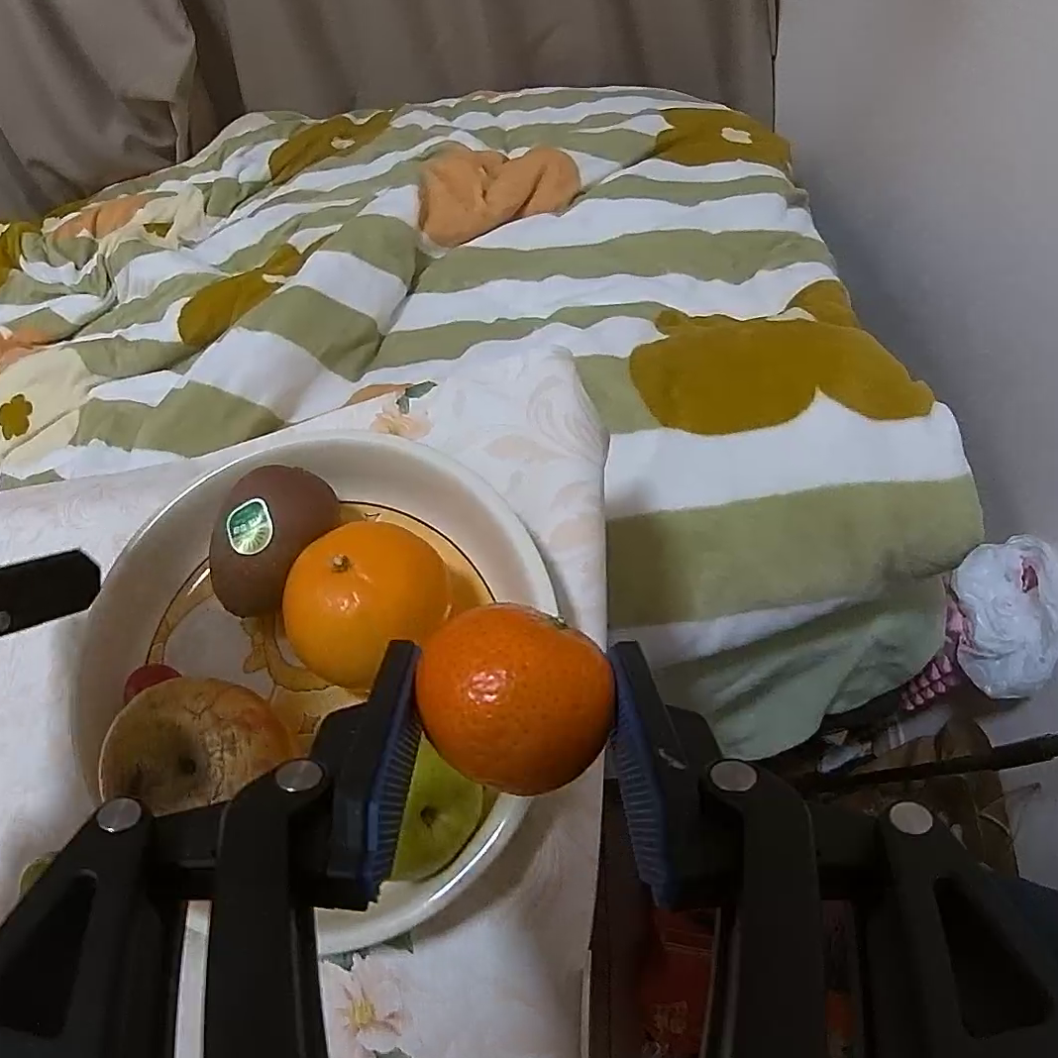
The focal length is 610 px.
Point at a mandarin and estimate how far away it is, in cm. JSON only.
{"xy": [510, 687], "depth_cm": 9.9}
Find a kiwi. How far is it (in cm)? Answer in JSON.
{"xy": [273, 513], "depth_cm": 21.1}
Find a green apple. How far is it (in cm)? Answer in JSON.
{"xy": [445, 808], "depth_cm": 15.1}
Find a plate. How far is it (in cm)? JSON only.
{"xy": [153, 607], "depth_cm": 23.6}
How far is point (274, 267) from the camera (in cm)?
65.9
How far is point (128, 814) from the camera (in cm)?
6.2
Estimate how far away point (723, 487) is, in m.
0.374
